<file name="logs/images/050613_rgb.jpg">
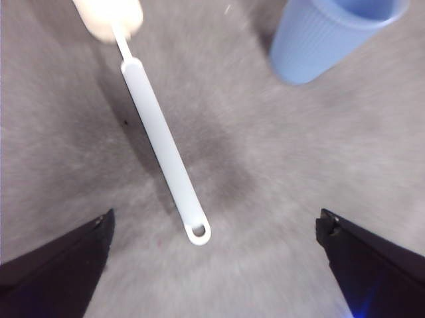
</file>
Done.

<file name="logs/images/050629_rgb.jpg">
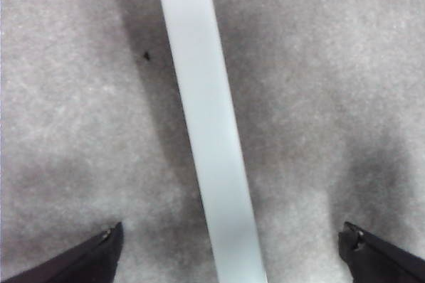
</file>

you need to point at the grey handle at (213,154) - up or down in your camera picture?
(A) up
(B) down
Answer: A
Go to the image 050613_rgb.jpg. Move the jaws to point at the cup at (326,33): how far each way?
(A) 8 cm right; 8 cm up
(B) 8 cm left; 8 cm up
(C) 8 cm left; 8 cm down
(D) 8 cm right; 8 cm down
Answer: A
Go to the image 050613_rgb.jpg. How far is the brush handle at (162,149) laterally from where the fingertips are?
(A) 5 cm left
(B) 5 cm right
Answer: A
